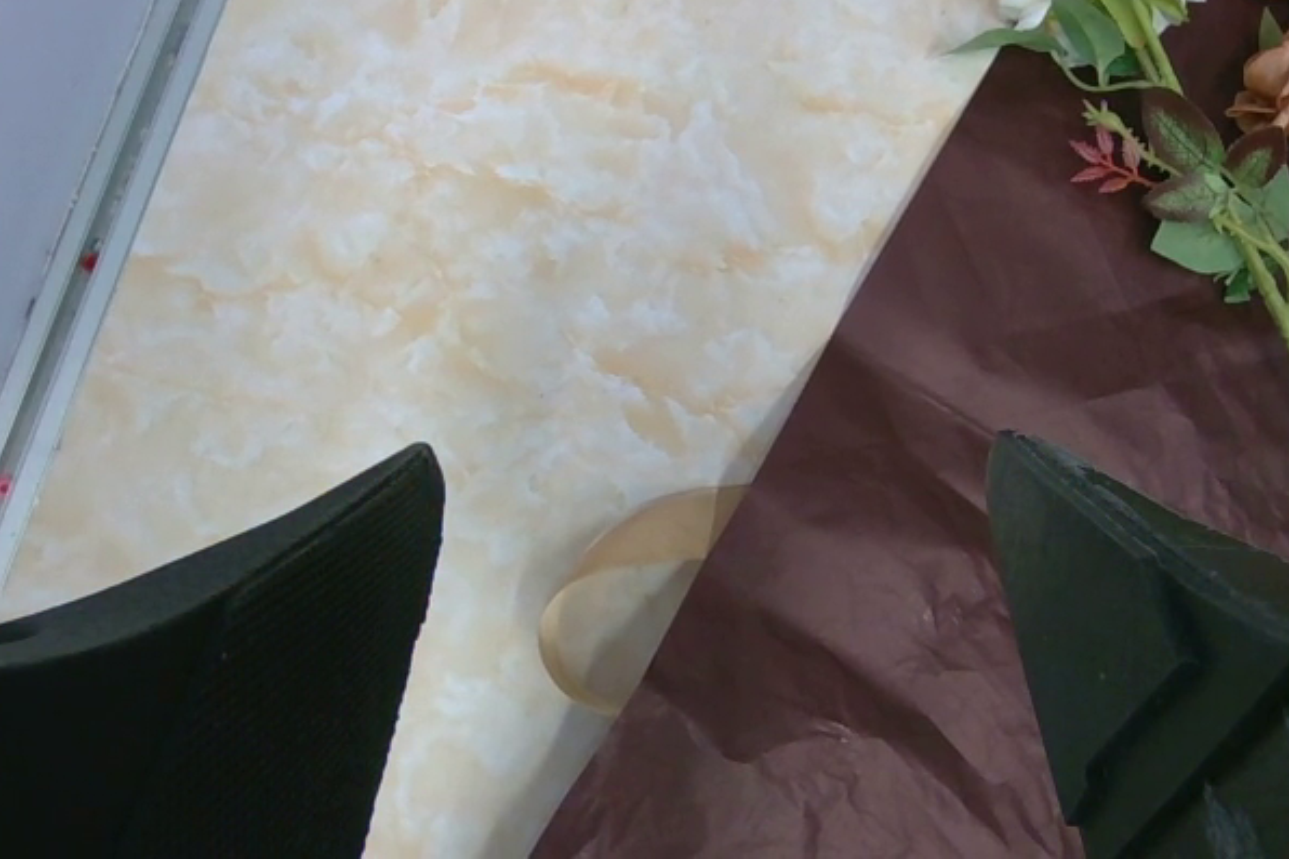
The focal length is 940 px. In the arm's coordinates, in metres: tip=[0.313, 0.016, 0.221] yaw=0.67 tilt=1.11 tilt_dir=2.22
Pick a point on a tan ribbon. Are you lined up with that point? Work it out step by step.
Tan ribbon: pixel (669, 533)
Going straight down, the gripper lands at: (694, 523)
Error right in the image ≈ -0.010 m
Error up in the image ≈ -0.004 m
Image right, in the arm's axes = (cos(yaw), sin(yaw)) = (cos(0.67), sin(0.67)) = (0.784, 0.621)
Image up, in the arm's axes = (-sin(yaw), cos(yaw)) = (-0.621, 0.784)
Move = error right × image right + error up × image up = -0.010 × (0.784, 0.621) + (-0.004) × (-0.621, 0.784) = (-0.005, -0.009) m
Goal = tip + move = (0.313, 0.016) + (-0.005, -0.009) = (0.308, 0.007) m
Distance to move = √((-0.005)² + (-0.009)²) = 0.010 m
Lined up (within 0.02 m)? 0.010 < 0.02, so yes
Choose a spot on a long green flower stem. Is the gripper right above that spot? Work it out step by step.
Long green flower stem: pixel (1281, 301)
Going straight down, the gripper lands at: (694, 523)
Error right in the image ≈ 0.220 m
Error up in the image ≈ 0.083 m
Image right, in the arm's axes = (cos(yaw), sin(yaw)) = (cos(0.67), sin(0.67)) = (0.784, 0.621)
Image up, in the arm's axes = (-sin(yaw), cos(yaw)) = (-0.621, 0.784)
Move = error right × image right + error up × image up = 0.220 × (0.784, 0.621) + 0.083 × (-0.621, 0.784) = (0.121, 0.202) m
Goal = tip + move = (0.313, 0.016) + (0.121, 0.202) = (0.434, 0.218) m
Distance to move = √(0.121² + 0.202²) = 0.235 m
Lined up (within 0.02 m)? 0.235 ≥ 0.02, so no
